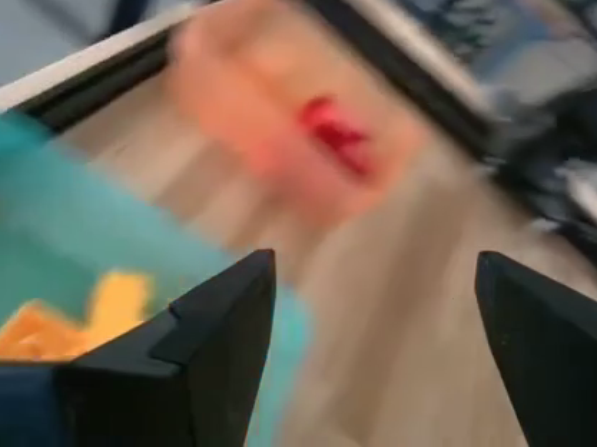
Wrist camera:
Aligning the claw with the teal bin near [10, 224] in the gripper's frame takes 18.6cm left and 4.3cm down.
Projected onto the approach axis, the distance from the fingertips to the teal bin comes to 12.6cm.
